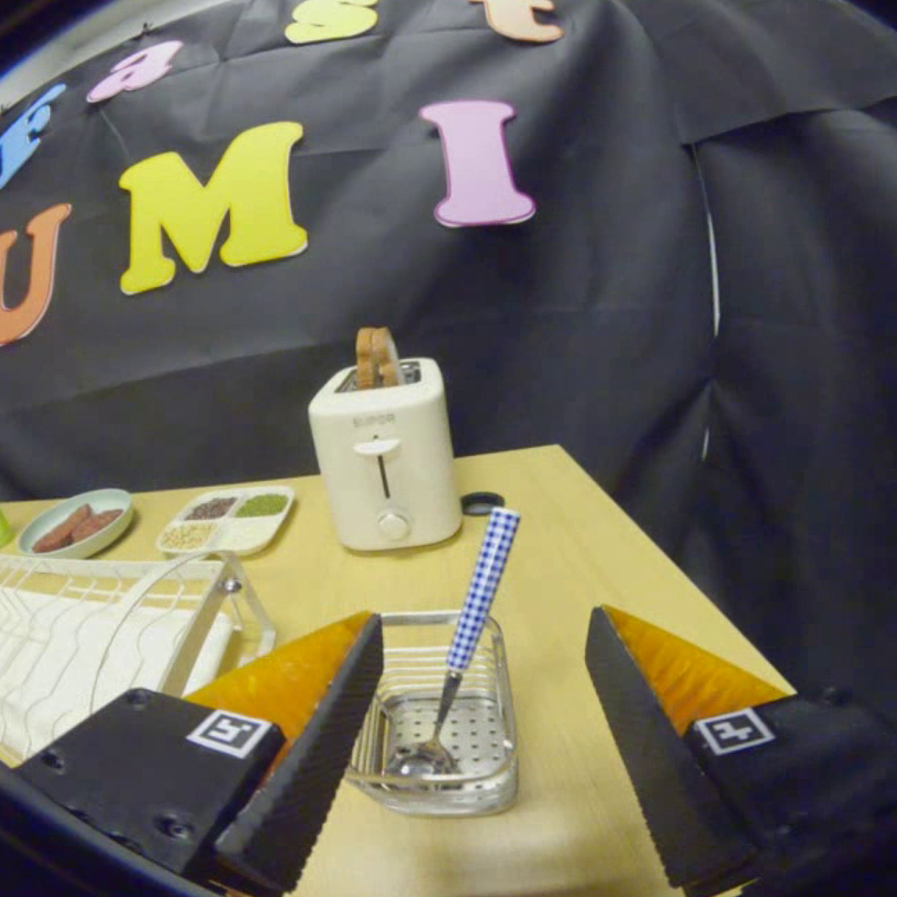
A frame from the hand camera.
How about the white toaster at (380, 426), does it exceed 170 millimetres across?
Nope
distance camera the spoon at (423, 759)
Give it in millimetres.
163 millimetres
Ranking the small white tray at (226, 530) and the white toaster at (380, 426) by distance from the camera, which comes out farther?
The small white tray
